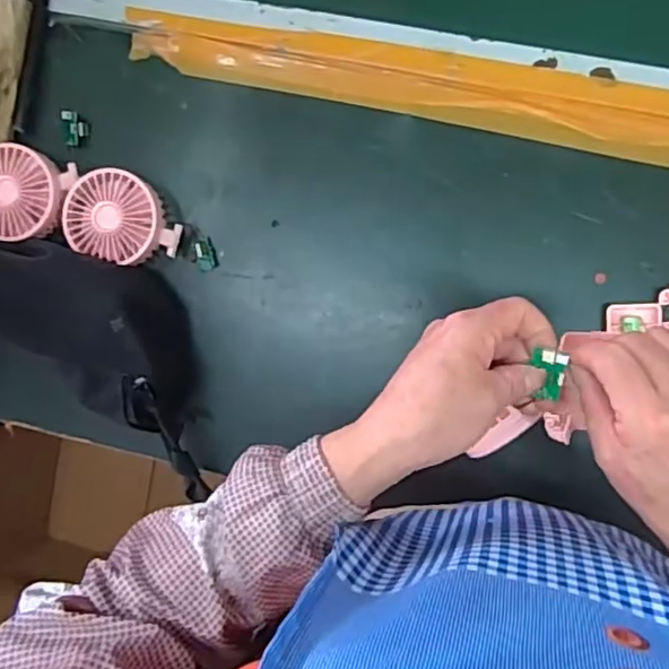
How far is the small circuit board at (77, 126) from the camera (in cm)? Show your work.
Edges: (74, 110), (74, 148)
Real span ~ 3.6 cm
Span in pixels = 148 - 110 = 38 px
Focal length ~ 680 px
Distance from the camera = focal length * real span / span in pixels = 680 * 3.6 / 38 = 64.4 cm
